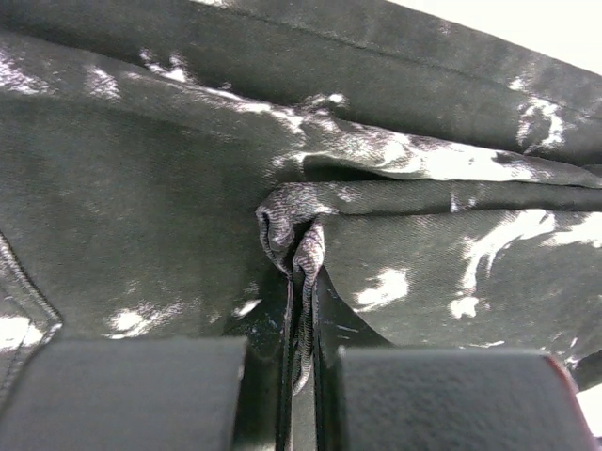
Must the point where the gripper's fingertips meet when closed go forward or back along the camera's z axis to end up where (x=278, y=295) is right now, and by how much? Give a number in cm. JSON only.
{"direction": "back", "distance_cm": 4.0}

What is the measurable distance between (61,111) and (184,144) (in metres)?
0.034

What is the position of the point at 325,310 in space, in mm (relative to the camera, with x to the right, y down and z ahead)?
(5, 22, 96)

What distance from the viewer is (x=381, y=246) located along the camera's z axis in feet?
0.515

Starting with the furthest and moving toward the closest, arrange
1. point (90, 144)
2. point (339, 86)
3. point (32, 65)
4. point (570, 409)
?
point (339, 86), point (90, 144), point (32, 65), point (570, 409)

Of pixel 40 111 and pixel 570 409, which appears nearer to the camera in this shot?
pixel 570 409

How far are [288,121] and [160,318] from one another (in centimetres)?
9.6

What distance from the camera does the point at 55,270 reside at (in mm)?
124

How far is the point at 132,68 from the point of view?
0.091 metres

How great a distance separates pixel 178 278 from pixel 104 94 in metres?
0.077

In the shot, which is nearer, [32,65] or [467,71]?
[32,65]

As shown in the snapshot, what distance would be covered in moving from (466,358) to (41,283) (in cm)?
14.0

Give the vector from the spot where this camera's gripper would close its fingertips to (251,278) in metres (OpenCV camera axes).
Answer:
(-0.021, 0.003, 0.006)

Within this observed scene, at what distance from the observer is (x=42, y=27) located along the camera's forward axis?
0.093 meters

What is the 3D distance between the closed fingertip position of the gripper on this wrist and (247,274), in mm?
23

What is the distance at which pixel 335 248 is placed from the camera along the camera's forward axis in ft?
0.491

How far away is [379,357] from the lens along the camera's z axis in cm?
3.3

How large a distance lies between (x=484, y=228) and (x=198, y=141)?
5.17 inches

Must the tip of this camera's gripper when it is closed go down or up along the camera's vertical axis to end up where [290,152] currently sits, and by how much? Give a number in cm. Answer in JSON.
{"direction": "up", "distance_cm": 4.5}

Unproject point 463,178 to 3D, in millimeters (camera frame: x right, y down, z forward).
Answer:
(66, -21, 155)

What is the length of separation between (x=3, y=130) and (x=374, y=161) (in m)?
0.110

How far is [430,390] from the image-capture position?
0.031 meters

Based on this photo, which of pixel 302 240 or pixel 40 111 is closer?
pixel 40 111

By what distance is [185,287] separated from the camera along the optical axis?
14.8 cm

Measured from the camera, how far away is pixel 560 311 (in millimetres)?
231

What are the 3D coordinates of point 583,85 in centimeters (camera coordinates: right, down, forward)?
(12.3, -6.3, 16.2)

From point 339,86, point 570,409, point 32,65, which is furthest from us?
point 339,86
